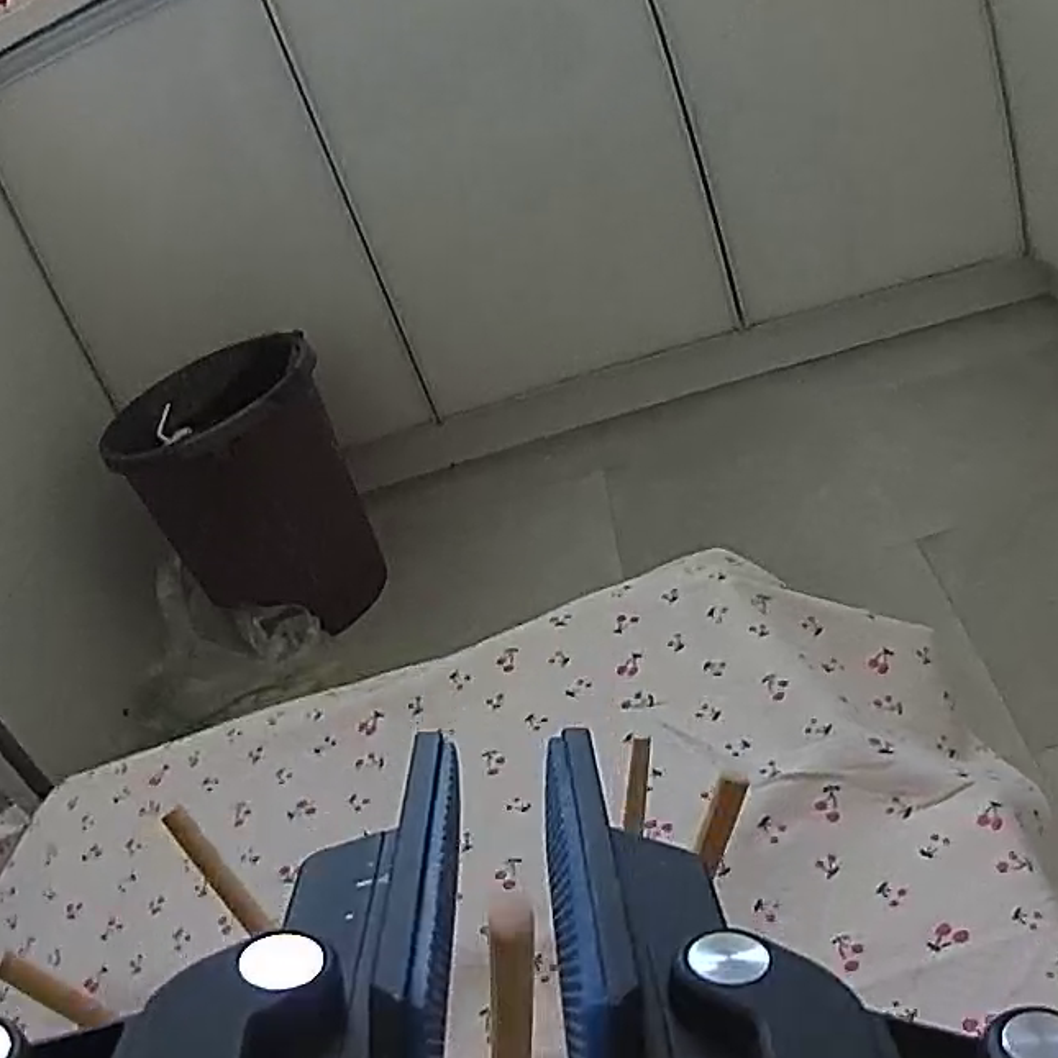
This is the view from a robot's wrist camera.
Operator: check: width of the dark bin < 100 millimeters?
(1) No
(2) Yes
Robot: (1) No
